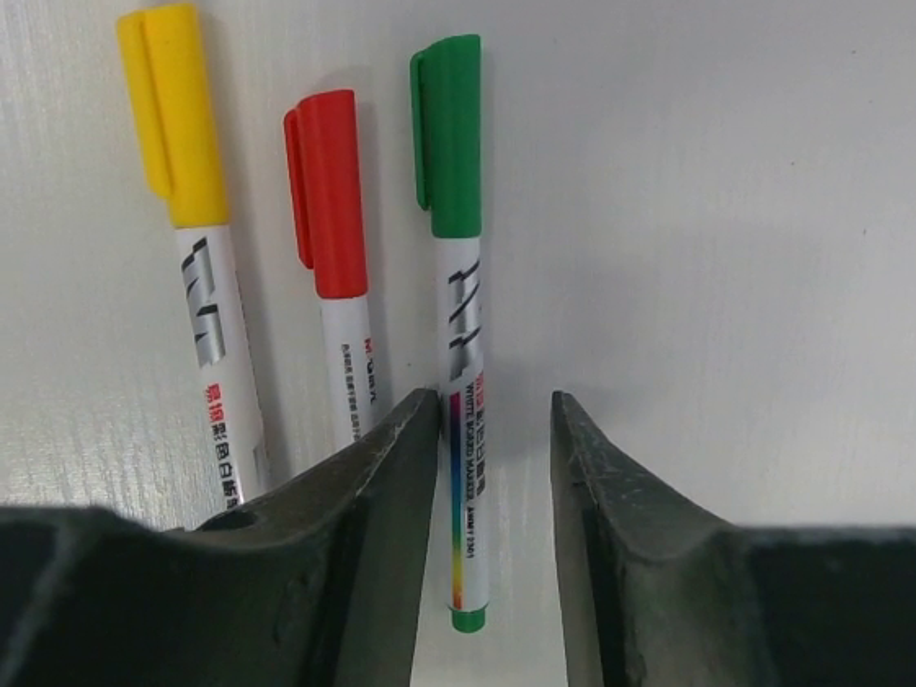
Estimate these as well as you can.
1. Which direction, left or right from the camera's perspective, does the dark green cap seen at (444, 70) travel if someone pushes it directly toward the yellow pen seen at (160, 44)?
left
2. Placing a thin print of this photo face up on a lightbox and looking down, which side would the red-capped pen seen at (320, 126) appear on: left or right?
left
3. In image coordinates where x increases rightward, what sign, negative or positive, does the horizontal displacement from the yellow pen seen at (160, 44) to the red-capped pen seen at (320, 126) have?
positive
